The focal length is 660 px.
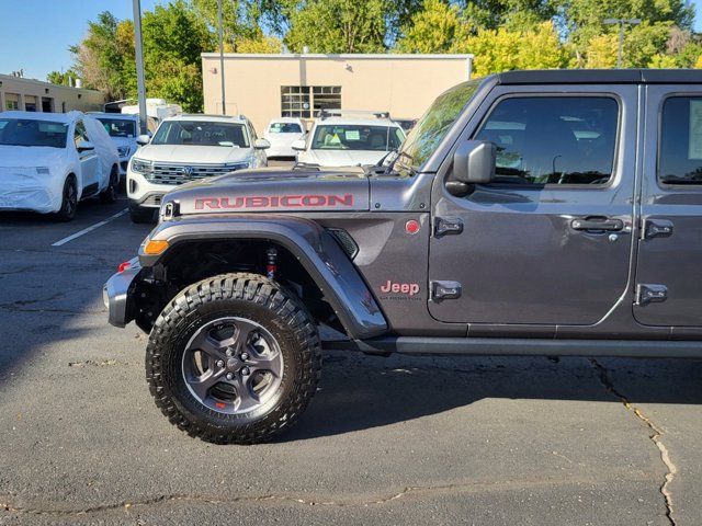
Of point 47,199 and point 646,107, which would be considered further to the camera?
point 47,199

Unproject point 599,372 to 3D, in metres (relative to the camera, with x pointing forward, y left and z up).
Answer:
(4.76, -1.79, -0.79)

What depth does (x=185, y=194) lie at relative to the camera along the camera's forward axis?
3611 mm

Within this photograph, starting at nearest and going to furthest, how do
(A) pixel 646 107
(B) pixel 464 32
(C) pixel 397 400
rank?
(A) pixel 646 107 < (C) pixel 397 400 < (B) pixel 464 32

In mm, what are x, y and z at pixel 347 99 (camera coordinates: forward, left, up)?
(31172, 181, 7737)

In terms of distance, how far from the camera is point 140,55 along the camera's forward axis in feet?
58.9

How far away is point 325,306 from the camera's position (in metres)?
3.91

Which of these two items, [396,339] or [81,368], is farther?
[81,368]

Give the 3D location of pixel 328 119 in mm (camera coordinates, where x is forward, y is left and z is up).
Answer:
(11102, 378, 2405)

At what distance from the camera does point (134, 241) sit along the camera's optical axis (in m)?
9.40

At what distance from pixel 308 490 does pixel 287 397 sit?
1.65 feet

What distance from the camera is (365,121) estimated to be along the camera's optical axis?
10.9m

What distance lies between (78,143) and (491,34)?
108 feet

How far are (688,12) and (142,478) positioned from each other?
6285 centimetres

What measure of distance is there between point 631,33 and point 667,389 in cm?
5069

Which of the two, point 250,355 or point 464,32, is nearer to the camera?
point 250,355

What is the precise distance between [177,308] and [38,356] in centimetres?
197

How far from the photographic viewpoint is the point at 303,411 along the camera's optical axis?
11.5 ft

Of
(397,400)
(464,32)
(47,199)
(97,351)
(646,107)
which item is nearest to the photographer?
(646,107)

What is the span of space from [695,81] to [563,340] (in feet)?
4.91

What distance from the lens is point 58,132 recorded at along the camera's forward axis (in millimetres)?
11234

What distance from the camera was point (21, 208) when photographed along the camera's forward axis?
1004cm

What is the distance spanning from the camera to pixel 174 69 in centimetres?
4734
